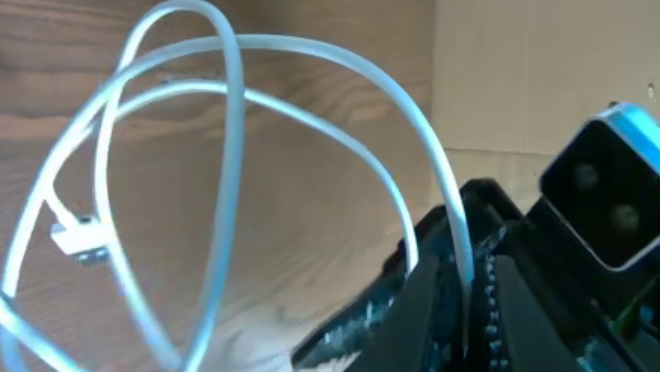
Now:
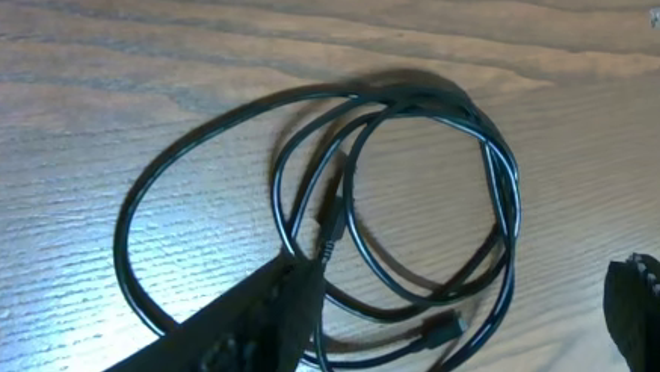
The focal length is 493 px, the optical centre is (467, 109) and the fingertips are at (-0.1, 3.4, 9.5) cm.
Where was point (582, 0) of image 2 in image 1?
[46, 59]
